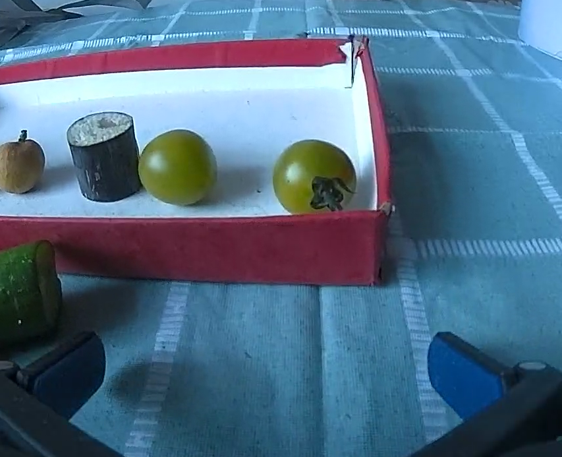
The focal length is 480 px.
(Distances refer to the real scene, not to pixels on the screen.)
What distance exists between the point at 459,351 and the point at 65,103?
0.321 m

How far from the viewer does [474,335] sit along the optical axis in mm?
164

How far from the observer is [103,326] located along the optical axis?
17.2 cm

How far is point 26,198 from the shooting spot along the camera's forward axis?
0.779 ft

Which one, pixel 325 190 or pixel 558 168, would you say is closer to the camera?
pixel 325 190

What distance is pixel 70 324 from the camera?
172 mm

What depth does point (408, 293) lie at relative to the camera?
0.181 metres

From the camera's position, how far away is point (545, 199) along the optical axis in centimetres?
22.6

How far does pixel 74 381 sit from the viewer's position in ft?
0.362

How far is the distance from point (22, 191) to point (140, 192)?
0.224 feet

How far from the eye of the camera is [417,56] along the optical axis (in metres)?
0.395

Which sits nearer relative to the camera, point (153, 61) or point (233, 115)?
point (233, 115)

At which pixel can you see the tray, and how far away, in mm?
[126, 246], 175 mm

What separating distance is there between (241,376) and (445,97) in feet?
0.834

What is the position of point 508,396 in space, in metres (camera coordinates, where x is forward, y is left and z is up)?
(0.078, -0.041, -0.030)

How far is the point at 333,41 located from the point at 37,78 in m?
0.224

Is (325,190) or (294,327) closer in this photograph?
(294,327)

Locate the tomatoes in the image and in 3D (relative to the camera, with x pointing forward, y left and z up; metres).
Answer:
[178, 165], at (0.211, 0.045, 0.027)

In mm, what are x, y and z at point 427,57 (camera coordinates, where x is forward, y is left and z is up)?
(393, -127, 147)
